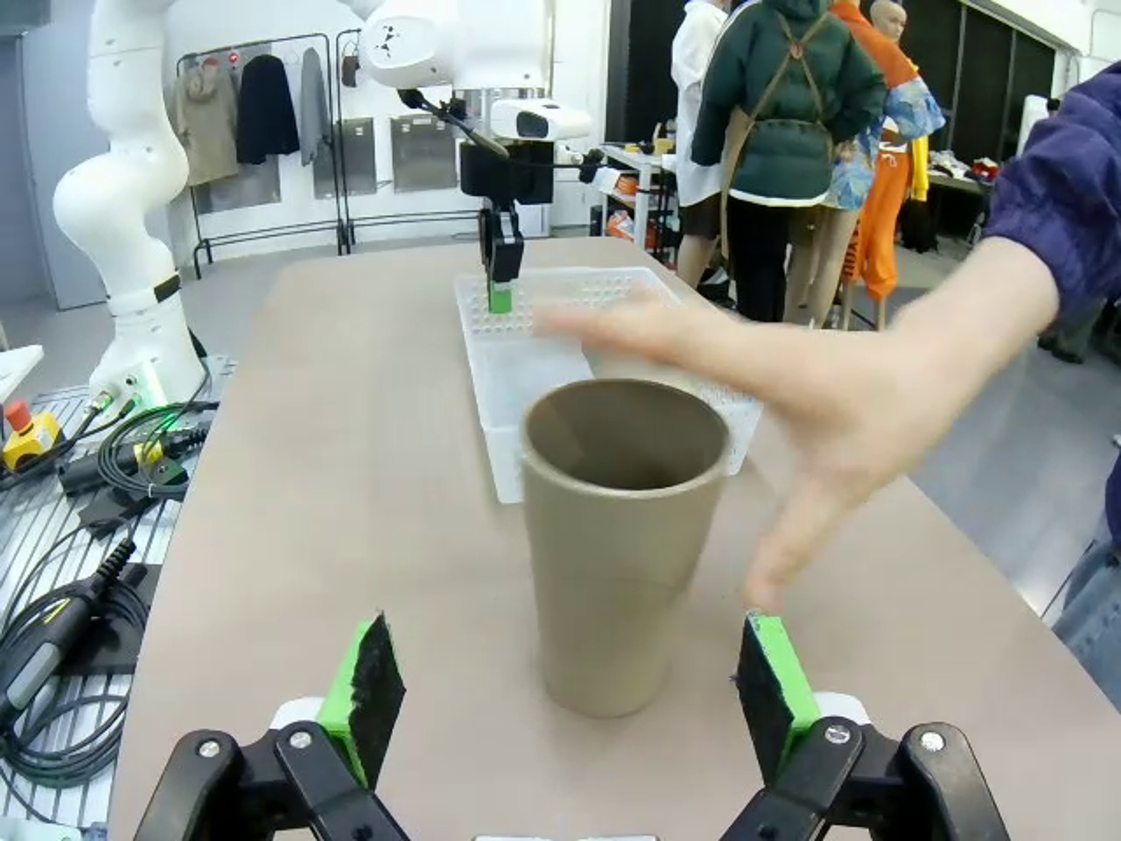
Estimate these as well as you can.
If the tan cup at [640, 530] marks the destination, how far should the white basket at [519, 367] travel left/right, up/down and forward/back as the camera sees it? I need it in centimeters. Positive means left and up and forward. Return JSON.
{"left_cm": -7.2, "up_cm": -10.8, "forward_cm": -41.4}
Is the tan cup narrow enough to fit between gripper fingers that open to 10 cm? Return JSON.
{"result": true}
